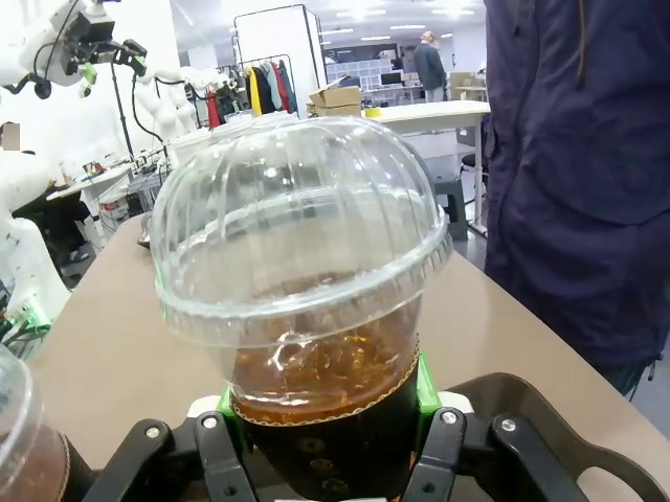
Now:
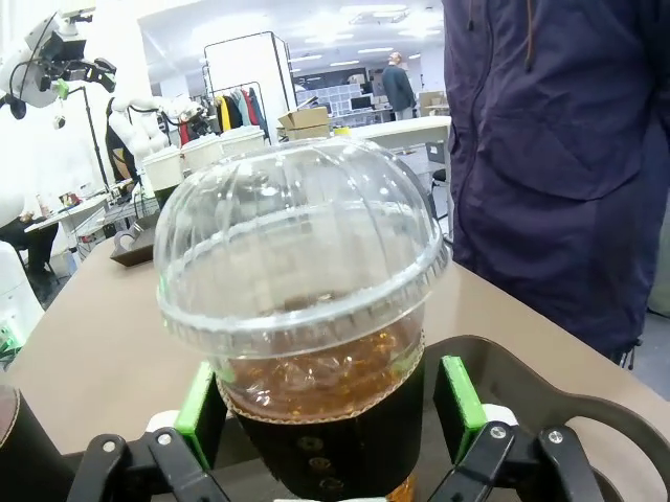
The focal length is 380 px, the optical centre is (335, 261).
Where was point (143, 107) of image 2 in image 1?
[170, 79]
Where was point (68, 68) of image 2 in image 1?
[96, 51]
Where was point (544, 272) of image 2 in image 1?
[576, 292]
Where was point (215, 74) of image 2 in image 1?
[244, 45]
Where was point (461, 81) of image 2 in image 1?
[504, 87]
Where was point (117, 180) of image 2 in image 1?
[142, 149]
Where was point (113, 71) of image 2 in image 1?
[143, 54]
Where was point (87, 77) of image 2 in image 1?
[116, 60]
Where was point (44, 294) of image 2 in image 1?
[64, 261]
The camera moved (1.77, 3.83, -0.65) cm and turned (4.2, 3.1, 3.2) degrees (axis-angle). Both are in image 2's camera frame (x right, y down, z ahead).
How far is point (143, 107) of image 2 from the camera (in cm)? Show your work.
Match in image 1: (170, 79)
Lens distortion: too large to triangulate
Depth ≈ 205.1 cm
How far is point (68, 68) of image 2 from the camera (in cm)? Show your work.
Match in image 1: (96, 51)
Lens distortion: too large to triangulate
Depth ≈ 44.8 cm
